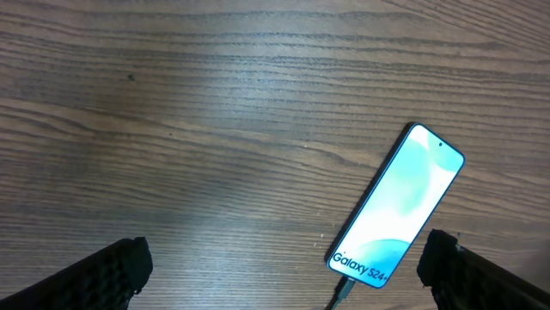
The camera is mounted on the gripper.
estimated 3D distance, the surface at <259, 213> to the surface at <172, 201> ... 7.1 centimeters
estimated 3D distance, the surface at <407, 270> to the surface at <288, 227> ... 15.1 centimeters
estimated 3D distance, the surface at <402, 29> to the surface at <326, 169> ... 13.2 centimeters
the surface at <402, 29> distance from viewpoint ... 23.0 centimeters
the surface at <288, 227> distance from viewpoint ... 24.8 centimeters
